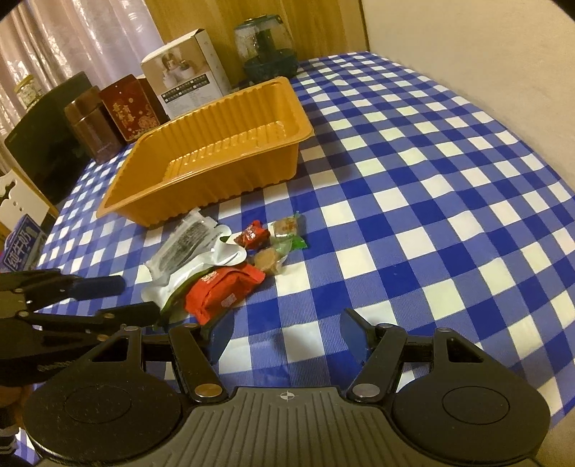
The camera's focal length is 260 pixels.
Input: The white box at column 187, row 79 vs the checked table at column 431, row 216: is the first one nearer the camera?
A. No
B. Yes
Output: A
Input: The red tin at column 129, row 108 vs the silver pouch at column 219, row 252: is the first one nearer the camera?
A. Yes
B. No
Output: B
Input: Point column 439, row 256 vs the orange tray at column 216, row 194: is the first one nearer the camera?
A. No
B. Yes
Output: B
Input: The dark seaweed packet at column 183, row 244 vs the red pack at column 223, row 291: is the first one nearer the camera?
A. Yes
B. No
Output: B
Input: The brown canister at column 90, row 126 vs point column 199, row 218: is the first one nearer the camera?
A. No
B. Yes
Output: A
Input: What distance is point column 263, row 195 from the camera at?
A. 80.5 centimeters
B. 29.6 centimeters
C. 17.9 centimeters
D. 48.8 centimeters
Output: B
